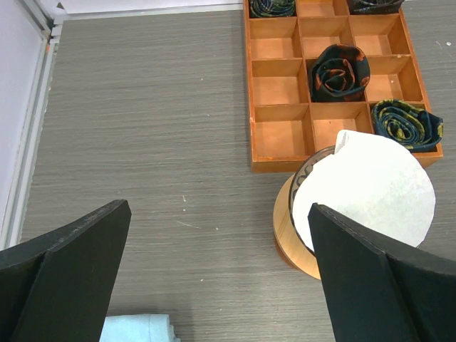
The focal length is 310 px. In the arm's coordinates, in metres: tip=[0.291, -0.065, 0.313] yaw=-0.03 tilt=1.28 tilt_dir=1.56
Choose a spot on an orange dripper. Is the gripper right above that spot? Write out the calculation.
Orange dripper: at (285, 231)
Spot straight below the gripper: (227, 271)
Gap right in the image ≈ 0.056 m
Gap up in the image ≈ 0.022 m
Image right, in the arm's axes = (cos(yaw), sin(yaw)) = (cos(-0.03), sin(-0.03)) = (1.000, -0.030)
Image up, in the arm's axes = (-sin(yaw), cos(yaw)) = (0.030, 1.000)
Move = gap right * image right + gap up * image up = 0.056 * (1.000, -0.030) + 0.022 * (0.030, 1.000) = (0.057, 0.020) m
Goal = tip + move = (0.291, -0.065) + (0.057, 0.020) = (0.348, -0.045) m
Length of the move = sqrt(0.057^2 + 0.020^2) = 0.060 m
Lined up (within 0.02 m)? 0.060 >= 0.02, so no
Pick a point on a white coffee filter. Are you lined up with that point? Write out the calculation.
White coffee filter: at (369, 192)
Spot straight below the gripper: (227, 271)
Gap right in the image ≈ 0.111 m
Gap up in the image ≈ 0.036 m
Image right, in the arm's axes = (cos(yaw), sin(yaw)) = (cos(-0.03), sin(-0.03)) = (1.000, -0.030)
Image up, in the arm's axes = (-sin(yaw), cos(yaw)) = (0.030, 1.000)
Move = gap right * image right + gap up * image up = 0.111 * (1.000, -0.030) + 0.036 * (0.030, 1.000) = (0.112, 0.033) m
Goal = tip + move = (0.291, -0.065) + (0.112, 0.033) = (0.403, -0.032) m
Length of the move = sqrt(0.112^2 + 0.033^2) = 0.117 m
Lined up (within 0.02 m)? 0.117 >= 0.02, so no
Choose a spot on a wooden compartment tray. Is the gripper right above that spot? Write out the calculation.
Wooden compartment tray: at (251, 107)
Spot straight below the gripper: (227, 271)
Gap right in the image ≈ 0.037 m
Gap up in the image ≈ 0.227 m
Image right, in the arm's axes = (cos(yaw), sin(yaw)) = (cos(-0.03), sin(-0.03)) = (1.000, -0.030)
Image up, in the arm's axes = (-sin(yaw), cos(yaw)) = (0.030, 1.000)
Move = gap right * image right + gap up * image up = 0.037 * (1.000, -0.030) + 0.227 * (0.030, 1.000) = (0.044, 0.226) m
Goal = tip + move = (0.291, -0.065) + (0.044, 0.226) = (0.335, 0.161) m
Length of the move = sqrt(0.044^2 + 0.226^2) = 0.230 m
Lined up (within 0.02 m)? 0.230 >= 0.02, so no
